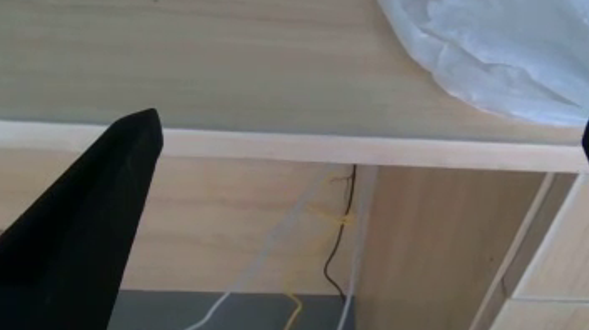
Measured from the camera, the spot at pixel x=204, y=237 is 1081 mm away.
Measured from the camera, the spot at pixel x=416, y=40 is 295 mm away.
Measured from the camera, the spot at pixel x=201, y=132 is 255 mm away.
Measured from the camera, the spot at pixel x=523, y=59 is 249 mm away.
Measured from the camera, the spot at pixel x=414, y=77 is 295 mm away.
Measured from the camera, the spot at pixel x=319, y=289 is 1175 mm away.
